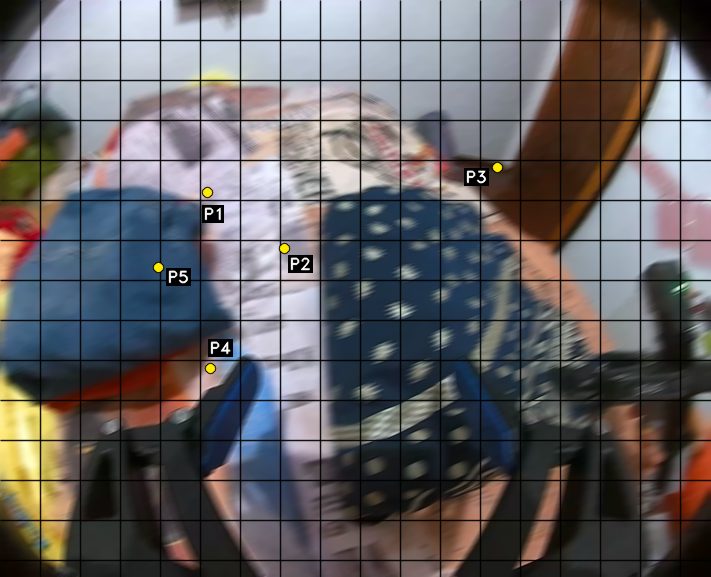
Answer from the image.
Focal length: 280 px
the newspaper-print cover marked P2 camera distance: 0.270 m
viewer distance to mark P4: 0.202 m
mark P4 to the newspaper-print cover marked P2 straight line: 0.137 m
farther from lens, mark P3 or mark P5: Mark P3
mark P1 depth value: 0.344 m
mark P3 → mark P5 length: 2.363 m
